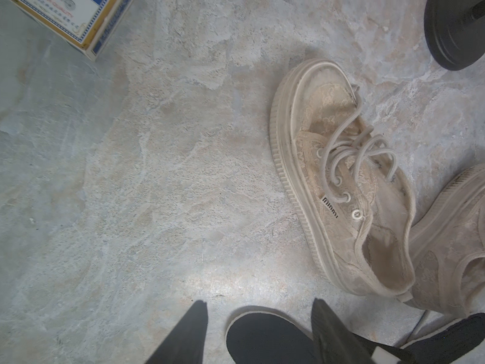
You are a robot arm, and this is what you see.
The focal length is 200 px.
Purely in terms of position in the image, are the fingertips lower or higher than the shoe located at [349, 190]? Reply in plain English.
In the image, the fingertips appear lower than the shoe located at [349, 190].
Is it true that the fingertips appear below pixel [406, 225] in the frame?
Yes.
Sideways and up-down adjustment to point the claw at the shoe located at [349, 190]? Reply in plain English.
7.5 centimetres right and 1.1 centimetres up.
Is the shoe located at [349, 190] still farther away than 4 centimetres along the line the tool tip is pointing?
Yes
